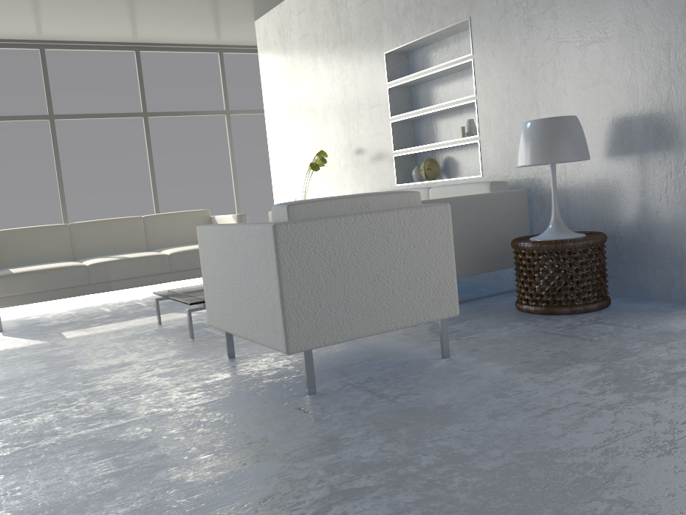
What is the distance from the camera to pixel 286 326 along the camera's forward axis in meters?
2.16

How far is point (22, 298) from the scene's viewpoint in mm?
4280

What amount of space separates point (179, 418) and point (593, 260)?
2034 millimetres

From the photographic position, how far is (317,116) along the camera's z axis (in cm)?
583

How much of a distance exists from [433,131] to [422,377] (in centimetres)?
288

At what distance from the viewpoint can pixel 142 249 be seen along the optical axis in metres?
5.26

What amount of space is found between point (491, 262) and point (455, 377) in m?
1.53

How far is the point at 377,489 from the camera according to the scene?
148cm

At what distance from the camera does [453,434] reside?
1.76m

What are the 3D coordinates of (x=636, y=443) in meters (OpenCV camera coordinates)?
(0.71, 0.45, 1.59)

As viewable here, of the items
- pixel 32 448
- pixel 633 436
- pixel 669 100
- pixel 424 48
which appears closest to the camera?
pixel 633 436

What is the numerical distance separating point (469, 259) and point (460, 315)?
412 mm

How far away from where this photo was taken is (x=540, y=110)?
12.1 ft

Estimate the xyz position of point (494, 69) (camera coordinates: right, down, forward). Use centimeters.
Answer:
(91, -113, 394)

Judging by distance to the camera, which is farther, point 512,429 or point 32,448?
point 32,448

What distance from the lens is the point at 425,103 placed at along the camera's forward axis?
16.0ft

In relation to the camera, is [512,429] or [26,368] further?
[26,368]

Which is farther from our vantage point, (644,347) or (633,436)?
(644,347)

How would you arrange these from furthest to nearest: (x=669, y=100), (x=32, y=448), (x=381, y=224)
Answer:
(x=669, y=100) > (x=381, y=224) > (x=32, y=448)

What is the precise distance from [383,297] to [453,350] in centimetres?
47

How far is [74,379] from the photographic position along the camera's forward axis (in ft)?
9.08

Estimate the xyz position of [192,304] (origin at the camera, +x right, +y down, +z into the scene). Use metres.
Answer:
(-0.77, 0.24, 3.35)

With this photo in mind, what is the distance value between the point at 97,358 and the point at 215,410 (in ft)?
4.04
